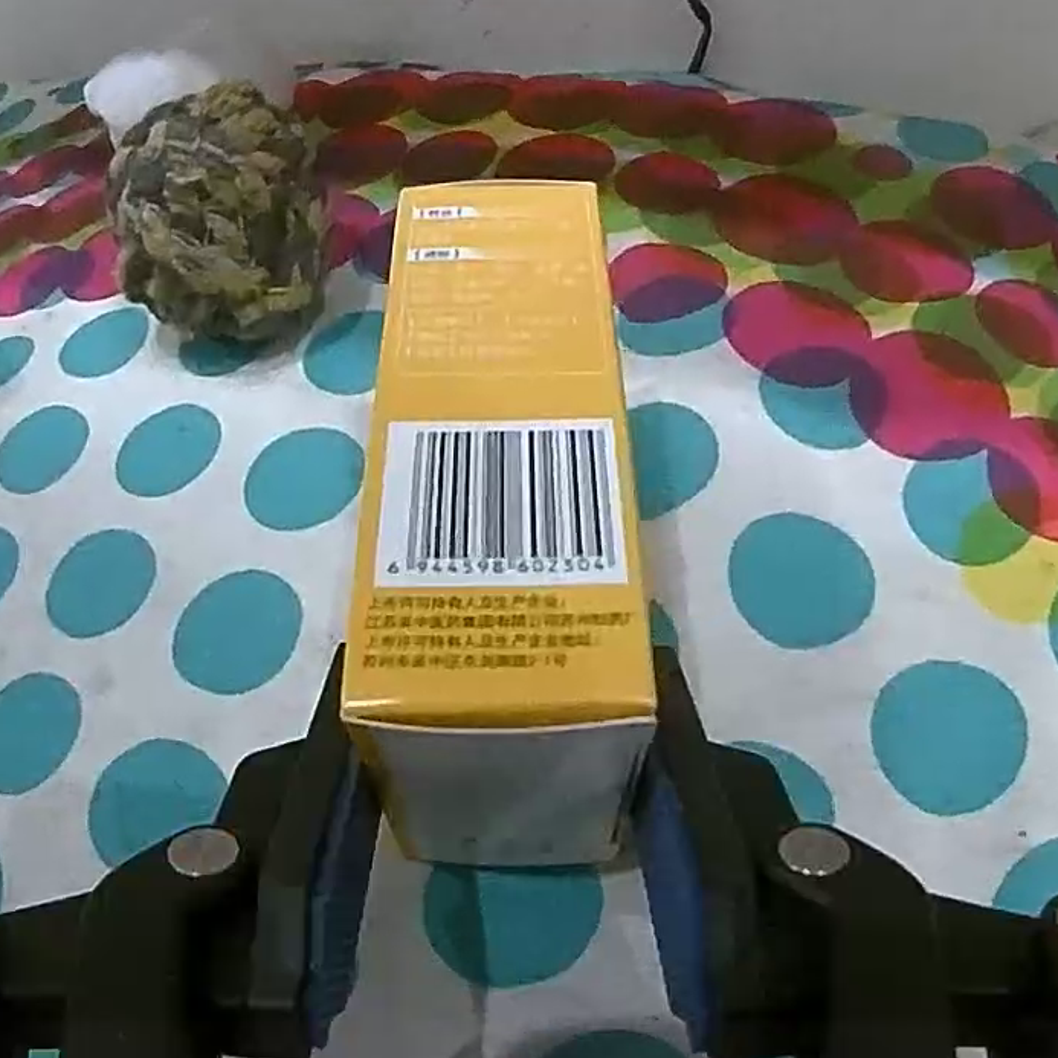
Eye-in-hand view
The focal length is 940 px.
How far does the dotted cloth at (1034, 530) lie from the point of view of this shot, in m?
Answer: Depth: 0.139 m.
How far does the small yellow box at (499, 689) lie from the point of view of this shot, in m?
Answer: Depth: 0.085 m.
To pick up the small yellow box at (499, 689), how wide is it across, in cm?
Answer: Around 2.8 cm across.
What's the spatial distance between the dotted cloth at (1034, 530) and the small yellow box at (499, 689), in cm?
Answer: Roughly 10.5 cm in a straight line.
